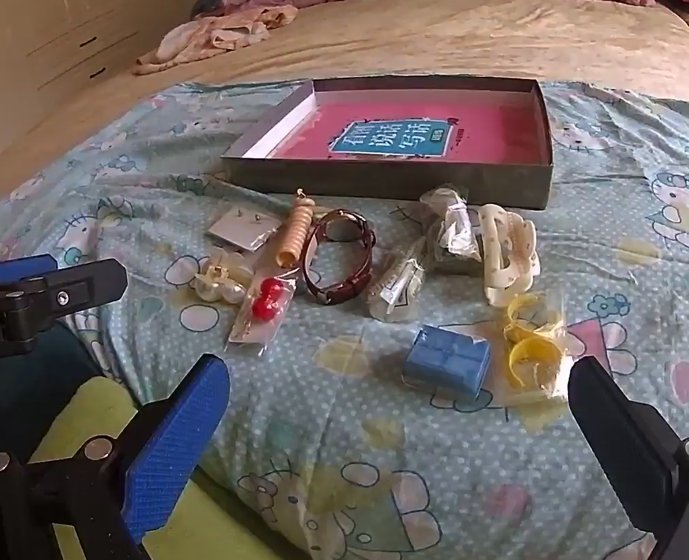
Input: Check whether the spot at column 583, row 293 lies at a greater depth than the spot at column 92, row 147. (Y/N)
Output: N
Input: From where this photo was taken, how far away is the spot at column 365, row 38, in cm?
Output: 82.9
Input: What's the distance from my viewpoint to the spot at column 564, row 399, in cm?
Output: 19.8
